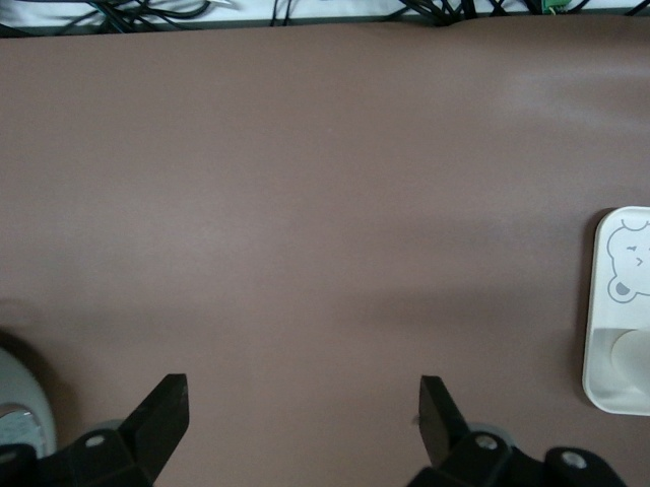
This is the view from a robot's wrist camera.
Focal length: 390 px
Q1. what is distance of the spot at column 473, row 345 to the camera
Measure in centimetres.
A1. roughly 43.0 centimeters

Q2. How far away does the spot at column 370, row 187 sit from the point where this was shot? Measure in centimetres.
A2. roughly 42.7 centimeters

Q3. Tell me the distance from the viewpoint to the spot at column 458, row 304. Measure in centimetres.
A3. roughly 42.9 centimeters

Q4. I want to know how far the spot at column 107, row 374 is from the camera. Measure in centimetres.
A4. roughly 44.0 centimeters

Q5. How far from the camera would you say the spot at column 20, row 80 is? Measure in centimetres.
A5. roughly 43.1 centimeters

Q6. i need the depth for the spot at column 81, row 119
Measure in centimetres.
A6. roughly 43.1 centimeters

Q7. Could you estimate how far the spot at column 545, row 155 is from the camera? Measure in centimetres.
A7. roughly 42.2 centimeters

